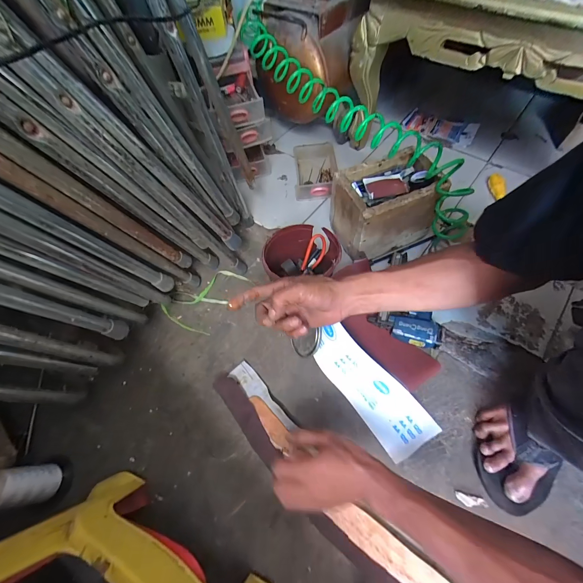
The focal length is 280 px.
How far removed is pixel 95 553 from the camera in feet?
1.04

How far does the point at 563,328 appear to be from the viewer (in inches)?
22.64

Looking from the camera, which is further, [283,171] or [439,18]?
[283,171]

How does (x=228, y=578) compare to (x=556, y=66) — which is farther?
(x=556, y=66)

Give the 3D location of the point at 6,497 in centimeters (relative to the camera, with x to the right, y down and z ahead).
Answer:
(-41.8, 30.1, 41.2)

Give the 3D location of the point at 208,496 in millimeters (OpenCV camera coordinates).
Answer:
(-141, 349, 480)

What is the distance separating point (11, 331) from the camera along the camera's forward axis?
1.167 ft

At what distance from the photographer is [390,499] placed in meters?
0.33

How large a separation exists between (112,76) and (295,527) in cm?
68.5

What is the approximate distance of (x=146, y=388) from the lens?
0.57 meters

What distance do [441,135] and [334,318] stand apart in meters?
0.83

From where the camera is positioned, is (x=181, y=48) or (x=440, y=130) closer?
(x=181, y=48)

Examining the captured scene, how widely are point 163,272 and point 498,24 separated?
2.502 feet

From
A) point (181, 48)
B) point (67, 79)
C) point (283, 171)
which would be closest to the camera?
point (67, 79)

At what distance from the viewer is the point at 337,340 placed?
0.51m

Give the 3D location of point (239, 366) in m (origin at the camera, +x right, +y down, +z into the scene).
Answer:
(-0.107, 0.153, 0.574)

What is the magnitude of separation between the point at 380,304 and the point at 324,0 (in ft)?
2.48

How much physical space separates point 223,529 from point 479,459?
449mm

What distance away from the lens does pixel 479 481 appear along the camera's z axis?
472mm

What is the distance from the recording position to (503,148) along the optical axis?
0.85 meters

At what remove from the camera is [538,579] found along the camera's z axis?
242 mm

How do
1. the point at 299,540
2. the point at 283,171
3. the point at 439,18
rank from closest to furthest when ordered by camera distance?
the point at 299,540 < the point at 439,18 < the point at 283,171

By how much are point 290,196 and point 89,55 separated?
0.55 metres
